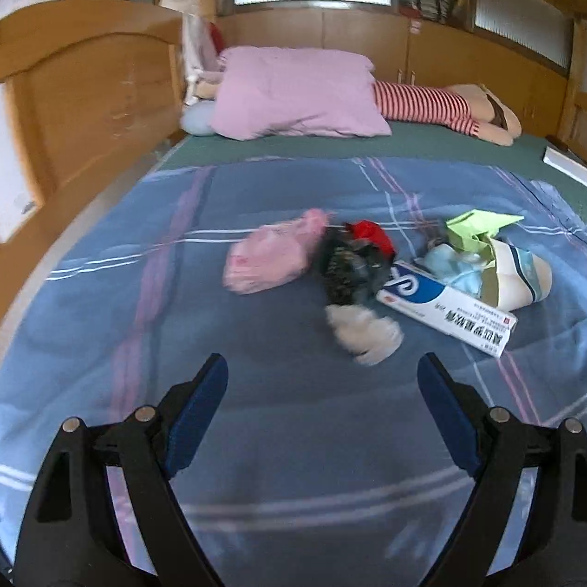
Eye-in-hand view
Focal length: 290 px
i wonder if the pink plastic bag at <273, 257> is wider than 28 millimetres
yes
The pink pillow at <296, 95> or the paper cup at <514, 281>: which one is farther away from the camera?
Looks like the pink pillow.
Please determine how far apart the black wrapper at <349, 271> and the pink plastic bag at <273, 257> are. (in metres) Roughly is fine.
That's roughly 0.08 metres.
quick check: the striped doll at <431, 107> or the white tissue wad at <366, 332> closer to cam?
The white tissue wad is closer.
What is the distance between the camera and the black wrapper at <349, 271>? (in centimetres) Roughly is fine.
I'd say 26 centimetres.
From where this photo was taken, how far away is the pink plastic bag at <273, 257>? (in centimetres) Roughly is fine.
It's roughly 28 centimetres from the lens.
